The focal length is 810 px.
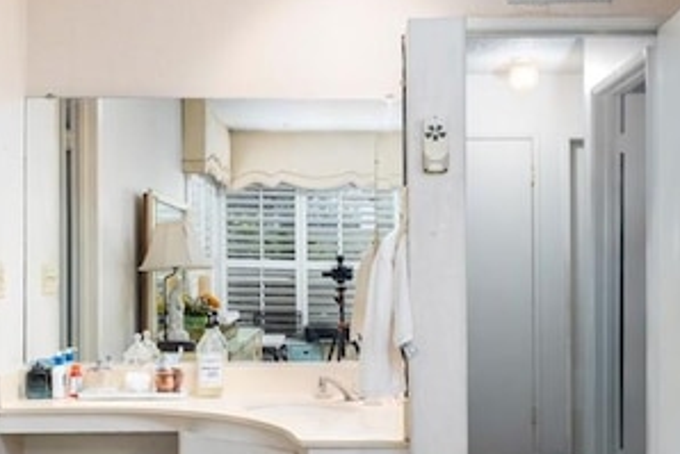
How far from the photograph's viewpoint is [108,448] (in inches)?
114

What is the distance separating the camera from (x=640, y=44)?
3.31m

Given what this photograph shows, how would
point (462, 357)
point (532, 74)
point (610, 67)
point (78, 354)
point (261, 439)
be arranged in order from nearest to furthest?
point (462, 357)
point (261, 439)
point (78, 354)
point (610, 67)
point (532, 74)

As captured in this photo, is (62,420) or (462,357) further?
(62,420)

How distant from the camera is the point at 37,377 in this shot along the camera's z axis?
8.99 feet

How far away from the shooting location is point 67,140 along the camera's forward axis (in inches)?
118

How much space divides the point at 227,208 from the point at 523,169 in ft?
8.44

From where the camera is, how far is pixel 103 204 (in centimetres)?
300

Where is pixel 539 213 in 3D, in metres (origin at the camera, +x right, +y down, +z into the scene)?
(1.24, -0.07, 5.07)

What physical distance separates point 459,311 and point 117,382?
1.52m

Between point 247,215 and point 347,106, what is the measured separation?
553mm

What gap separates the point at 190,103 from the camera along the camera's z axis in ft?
9.90

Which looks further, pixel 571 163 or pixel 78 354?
pixel 571 163

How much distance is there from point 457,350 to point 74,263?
164cm

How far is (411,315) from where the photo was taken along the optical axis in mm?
1957

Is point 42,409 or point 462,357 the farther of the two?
point 42,409

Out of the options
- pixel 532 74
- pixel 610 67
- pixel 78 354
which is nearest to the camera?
pixel 78 354

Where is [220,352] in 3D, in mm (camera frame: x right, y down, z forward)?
(-438, 462, 2936)

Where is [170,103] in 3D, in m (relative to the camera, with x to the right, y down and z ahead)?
(-0.62, -0.44, 3.01)

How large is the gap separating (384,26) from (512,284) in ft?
8.20

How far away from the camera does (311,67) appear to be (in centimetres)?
300

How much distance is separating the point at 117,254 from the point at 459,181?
59.8 inches

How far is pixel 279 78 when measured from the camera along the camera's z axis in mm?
2987
